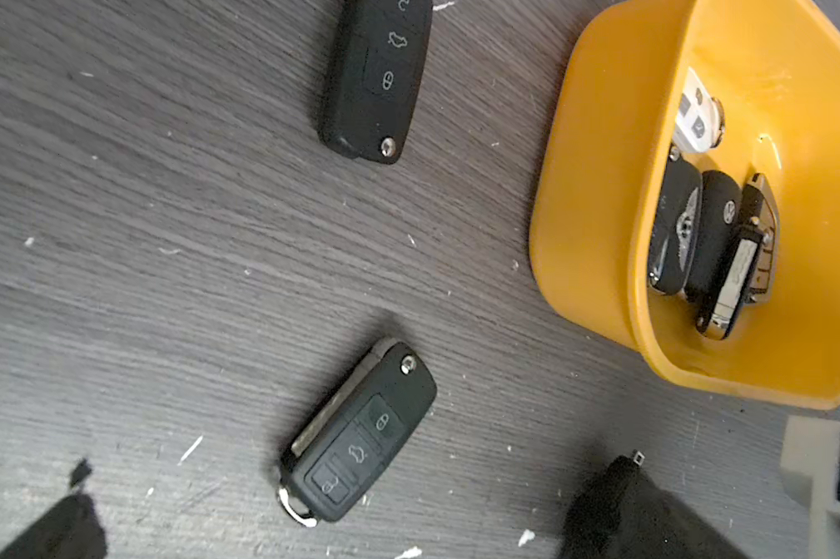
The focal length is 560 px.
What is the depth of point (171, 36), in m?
0.171
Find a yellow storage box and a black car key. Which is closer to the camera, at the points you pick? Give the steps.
Yellow storage box: pixel (811, 110), depth ~ 31.8 cm
Black car key: pixel (345, 446), depth ~ 19.7 cm
Depths: 19.7 < 31.8
Answer: black car key
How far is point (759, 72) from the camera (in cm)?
29.5
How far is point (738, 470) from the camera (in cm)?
38.9
